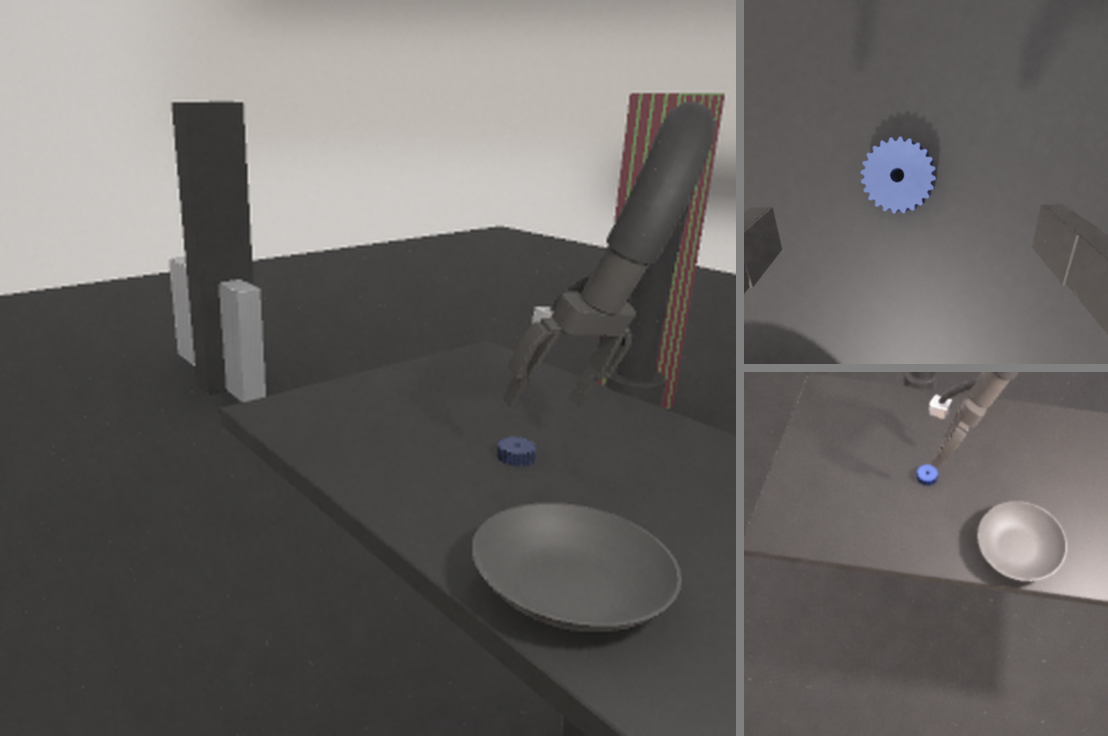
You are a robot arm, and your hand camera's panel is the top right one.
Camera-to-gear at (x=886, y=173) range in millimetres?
155
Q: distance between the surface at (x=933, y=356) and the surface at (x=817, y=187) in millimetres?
147
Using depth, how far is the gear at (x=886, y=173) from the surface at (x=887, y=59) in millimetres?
86
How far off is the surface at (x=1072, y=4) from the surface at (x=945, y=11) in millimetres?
81
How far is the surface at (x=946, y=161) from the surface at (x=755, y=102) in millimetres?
159
